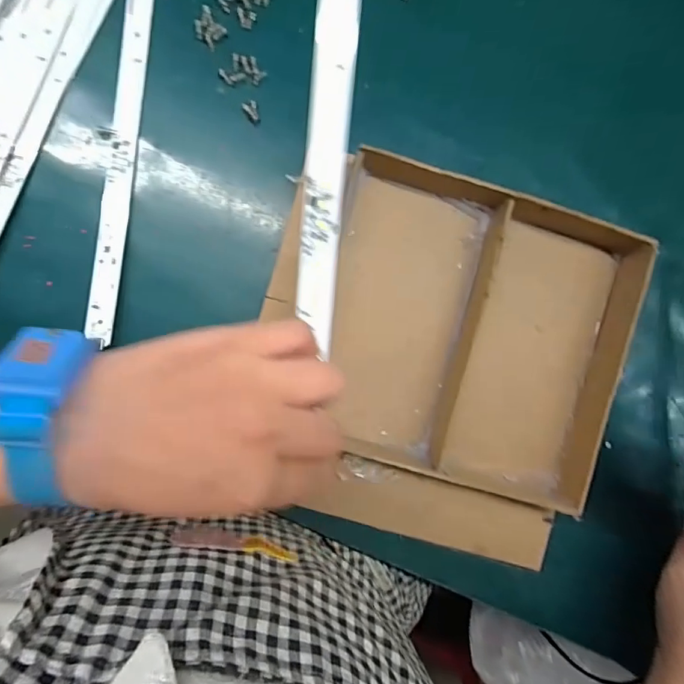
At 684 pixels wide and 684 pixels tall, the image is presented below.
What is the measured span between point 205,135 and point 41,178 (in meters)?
0.120

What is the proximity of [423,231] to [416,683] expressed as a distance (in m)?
0.282

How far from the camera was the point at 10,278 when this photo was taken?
31.4 centimetres

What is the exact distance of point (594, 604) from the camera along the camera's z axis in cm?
38.9

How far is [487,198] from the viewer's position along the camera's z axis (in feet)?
1.151

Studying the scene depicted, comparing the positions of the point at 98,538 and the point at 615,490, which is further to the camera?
the point at 615,490

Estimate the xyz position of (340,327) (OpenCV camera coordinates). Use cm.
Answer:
(-0.2, -1.1, 34.6)

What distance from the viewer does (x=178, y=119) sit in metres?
0.337

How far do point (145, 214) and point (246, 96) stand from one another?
0.380 ft

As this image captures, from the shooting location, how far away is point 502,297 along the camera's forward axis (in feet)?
1.220

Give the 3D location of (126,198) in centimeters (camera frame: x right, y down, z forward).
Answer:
(-15.5, -10.4, 32.8)

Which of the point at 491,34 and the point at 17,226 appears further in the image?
the point at 491,34

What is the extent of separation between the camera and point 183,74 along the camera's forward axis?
337mm

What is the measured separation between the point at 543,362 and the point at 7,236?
403 millimetres

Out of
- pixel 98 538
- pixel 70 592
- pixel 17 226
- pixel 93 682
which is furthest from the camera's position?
pixel 17 226

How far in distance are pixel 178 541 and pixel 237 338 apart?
12.7 centimetres

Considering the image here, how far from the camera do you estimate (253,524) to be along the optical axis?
0.300 meters

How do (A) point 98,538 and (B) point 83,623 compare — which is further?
(A) point 98,538

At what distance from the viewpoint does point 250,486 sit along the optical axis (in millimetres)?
180

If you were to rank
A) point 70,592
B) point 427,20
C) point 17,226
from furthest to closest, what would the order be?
point 427,20, point 17,226, point 70,592

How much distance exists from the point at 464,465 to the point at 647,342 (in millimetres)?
180

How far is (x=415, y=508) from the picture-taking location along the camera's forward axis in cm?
35.9

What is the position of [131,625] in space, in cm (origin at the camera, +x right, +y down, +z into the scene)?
(-8.6, 11.5, 19.1)
